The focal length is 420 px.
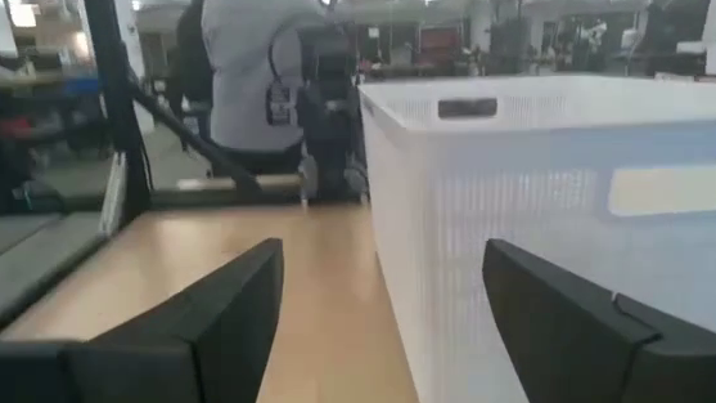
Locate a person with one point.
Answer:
(255, 67)

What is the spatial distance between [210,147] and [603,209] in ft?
2.214

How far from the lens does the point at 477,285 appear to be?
0.236 metres

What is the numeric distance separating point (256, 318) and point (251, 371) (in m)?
0.011

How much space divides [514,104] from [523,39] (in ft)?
14.710

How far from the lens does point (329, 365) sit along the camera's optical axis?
0.359 meters

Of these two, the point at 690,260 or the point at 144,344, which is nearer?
the point at 144,344

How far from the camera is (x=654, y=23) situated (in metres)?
3.389

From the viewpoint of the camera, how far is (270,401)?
32.3 cm

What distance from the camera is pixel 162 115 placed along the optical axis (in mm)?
701

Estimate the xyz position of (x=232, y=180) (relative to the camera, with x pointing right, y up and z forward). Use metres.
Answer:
(-0.246, 0.041, 0.803)

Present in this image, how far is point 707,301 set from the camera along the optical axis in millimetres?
211

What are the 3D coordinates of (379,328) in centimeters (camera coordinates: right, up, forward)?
(2.1, -12.3, 40.5)

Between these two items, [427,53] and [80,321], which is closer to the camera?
[80,321]

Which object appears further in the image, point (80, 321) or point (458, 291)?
point (80, 321)

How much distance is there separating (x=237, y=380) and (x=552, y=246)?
0.580ft

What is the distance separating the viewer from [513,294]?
0.304ft

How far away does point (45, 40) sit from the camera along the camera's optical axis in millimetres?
3941
